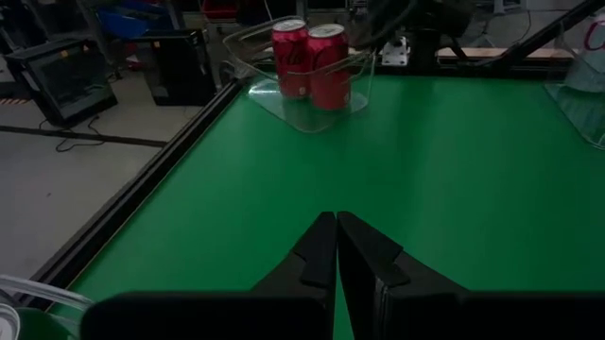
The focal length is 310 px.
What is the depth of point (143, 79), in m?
3.058
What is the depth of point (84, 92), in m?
2.446
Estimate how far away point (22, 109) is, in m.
2.679
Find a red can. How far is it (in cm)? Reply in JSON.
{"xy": [290, 33], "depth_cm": 44.6}
